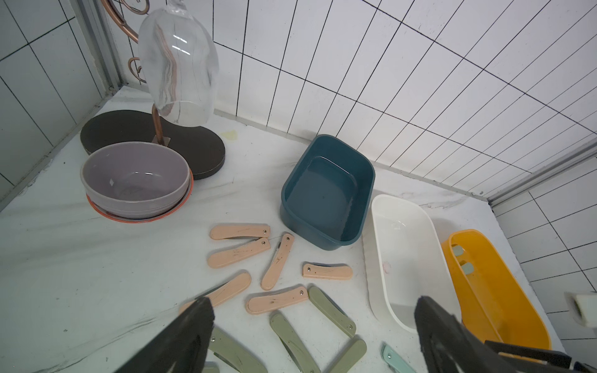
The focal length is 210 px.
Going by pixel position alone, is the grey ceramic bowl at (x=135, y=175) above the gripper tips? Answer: yes
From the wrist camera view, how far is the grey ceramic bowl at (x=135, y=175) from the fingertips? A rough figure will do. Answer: 14in
